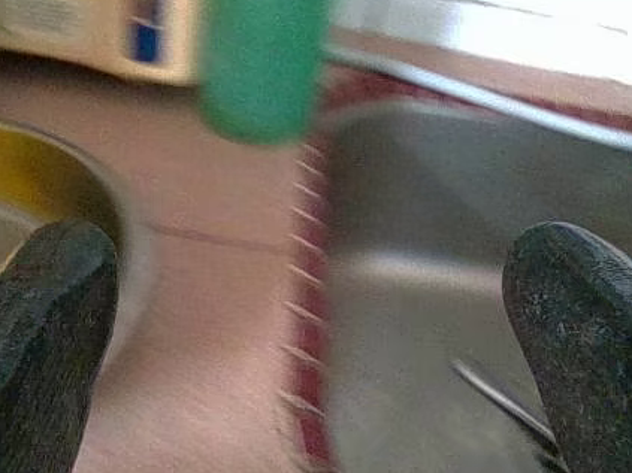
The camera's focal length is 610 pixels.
Next: depth of the spot at pixel [278, 387] minus depth of the spot at pixel [583, 340]. [centimeters] A rough figure will do.
=> 11cm.
Next: depth of the spot at pixel [404, 155] minus depth of the spot at pixel [286, 194]. [centimeters] A rough figure will do.
=> 14cm.
Next: depth of the spot at pixel [608, 194] minus depth of the spot at pixel [268, 93]. [centimeters] A rough figure will do.
=> 15cm.
I need the actual distance from the spot at pixel [608, 194] to the spot at pixel [268, 93], not the on-screen one. [centimeters] A rough figure will do.
=> 28cm.
Is the spot at pixel [493, 20] more distant from the camera than 110cm?
=> No.
How far is the spot at pixel [583, 340] to the spot at pixel [278, 387], in centimeters? A rough figure will do.
=> 12cm.
